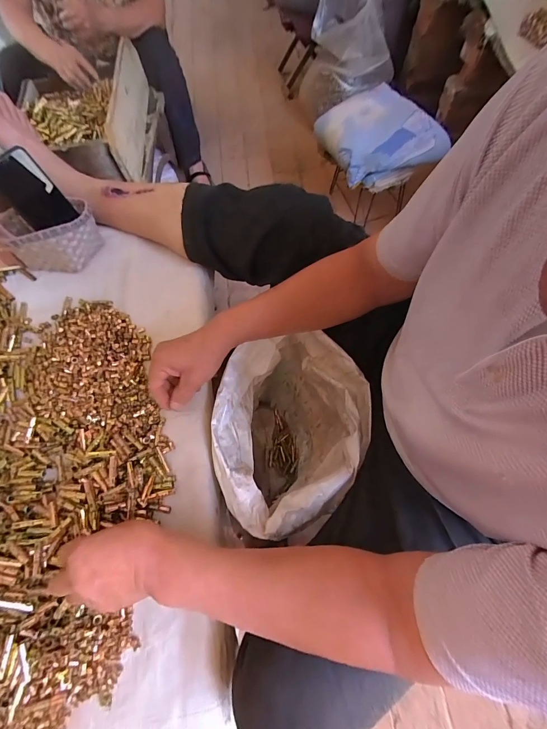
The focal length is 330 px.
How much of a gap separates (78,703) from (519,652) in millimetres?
463

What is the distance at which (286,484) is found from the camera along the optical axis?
0.827 m

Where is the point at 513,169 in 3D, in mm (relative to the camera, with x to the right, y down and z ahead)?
(173, -140, 237)

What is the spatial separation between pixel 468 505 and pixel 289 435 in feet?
1.964

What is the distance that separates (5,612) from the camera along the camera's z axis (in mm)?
391

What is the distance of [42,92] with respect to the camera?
101.5cm

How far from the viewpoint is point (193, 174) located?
139.3 cm

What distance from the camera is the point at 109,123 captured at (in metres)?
0.787

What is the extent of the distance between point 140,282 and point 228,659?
0.571 metres

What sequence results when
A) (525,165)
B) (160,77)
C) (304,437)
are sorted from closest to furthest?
(525,165)
(304,437)
(160,77)

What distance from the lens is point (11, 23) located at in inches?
34.26

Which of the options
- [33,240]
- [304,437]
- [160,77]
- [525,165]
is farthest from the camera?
[160,77]

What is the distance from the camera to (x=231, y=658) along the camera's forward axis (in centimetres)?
40.5

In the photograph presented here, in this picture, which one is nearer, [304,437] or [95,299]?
[95,299]

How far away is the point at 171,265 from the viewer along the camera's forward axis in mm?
600

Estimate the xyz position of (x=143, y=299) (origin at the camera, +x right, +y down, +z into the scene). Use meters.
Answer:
(-0.228, -0.113, 0.576)

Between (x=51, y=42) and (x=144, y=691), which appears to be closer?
(x=144, y=691)

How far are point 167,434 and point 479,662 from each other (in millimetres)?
408

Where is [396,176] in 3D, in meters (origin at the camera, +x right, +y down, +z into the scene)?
(0.430, -0.657, 1.149)

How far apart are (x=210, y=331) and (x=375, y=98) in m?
1.252

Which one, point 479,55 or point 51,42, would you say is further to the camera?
point 479,55

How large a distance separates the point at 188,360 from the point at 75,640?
0.355 m

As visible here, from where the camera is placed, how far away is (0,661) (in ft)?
1.196
